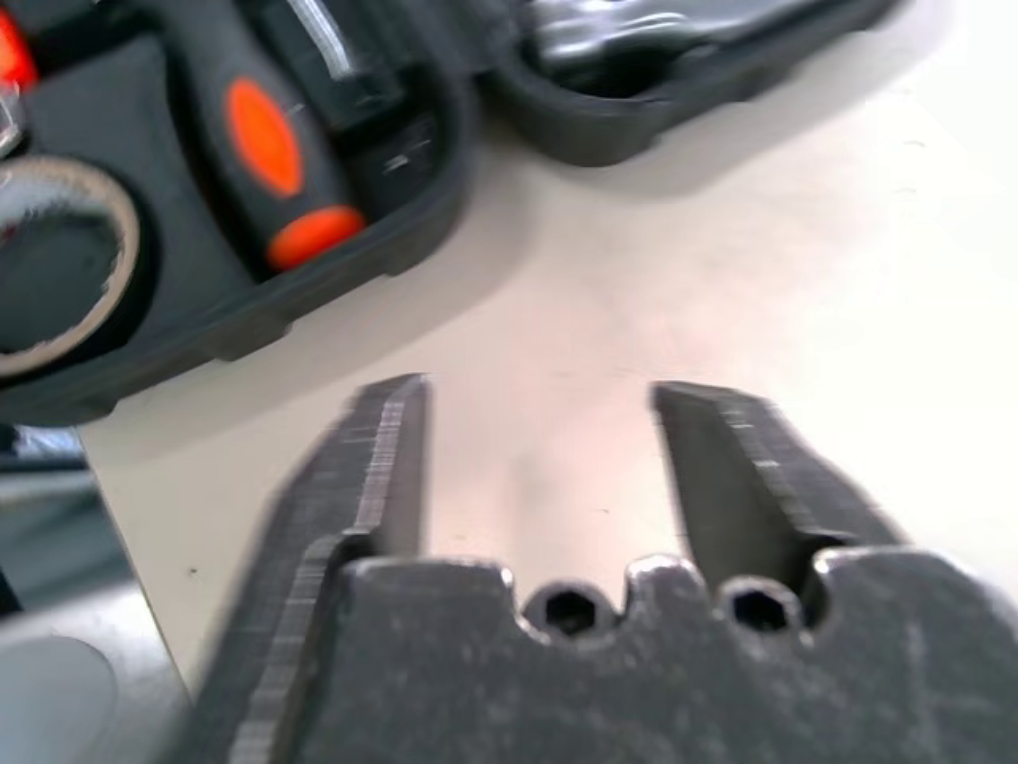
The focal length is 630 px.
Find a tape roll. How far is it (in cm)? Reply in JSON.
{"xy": [40, 187], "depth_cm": 15.3}
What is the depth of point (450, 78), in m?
0.16
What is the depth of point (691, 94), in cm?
15.7
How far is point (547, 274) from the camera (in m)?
0.18
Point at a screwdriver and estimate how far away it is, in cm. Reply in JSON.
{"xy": [266, 147], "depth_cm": 15.6}
